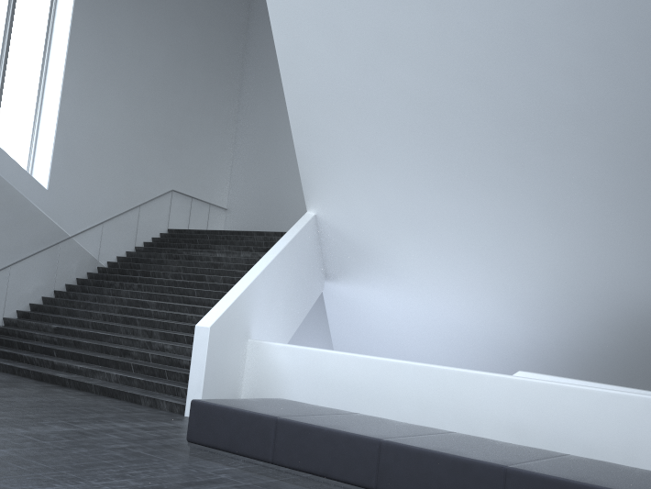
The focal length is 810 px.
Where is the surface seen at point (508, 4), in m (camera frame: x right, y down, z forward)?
(2.30, -3.03, 10.36)

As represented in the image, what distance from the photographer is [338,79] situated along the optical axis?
1348 cm

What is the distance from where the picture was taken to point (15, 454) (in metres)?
7.34

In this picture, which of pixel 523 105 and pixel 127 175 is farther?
pixel 127 175

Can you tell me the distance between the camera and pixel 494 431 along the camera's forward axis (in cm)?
1046

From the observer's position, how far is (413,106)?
12.8 m

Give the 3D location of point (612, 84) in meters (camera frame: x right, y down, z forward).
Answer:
(3.55, -1.98, 10.25)

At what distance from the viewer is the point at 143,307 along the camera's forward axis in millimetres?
16366

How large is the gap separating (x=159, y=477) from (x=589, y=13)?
280 inches

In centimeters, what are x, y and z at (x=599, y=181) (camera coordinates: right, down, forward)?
(379, -88, 1150)

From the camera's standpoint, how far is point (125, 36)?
20017 mm

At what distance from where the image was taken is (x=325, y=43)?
514 inches

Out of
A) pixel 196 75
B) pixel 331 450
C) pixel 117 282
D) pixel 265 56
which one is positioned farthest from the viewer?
pixel 265 56

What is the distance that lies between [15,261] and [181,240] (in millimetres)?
5085

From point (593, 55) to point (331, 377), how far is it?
5666 mm

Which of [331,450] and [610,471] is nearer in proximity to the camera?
[610,471]

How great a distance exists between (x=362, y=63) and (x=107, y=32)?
9.03 metres

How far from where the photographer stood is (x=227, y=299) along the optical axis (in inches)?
483

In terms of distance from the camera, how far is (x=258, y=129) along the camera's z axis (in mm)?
25439

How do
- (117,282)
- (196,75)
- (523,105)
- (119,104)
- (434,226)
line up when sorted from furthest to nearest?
(196,75) → (119,104) → (117,282) → (434,226) → (523,105)

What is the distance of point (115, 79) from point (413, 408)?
40.8ft

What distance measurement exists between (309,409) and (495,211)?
19.5 ft

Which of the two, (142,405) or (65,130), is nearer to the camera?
(142,405)
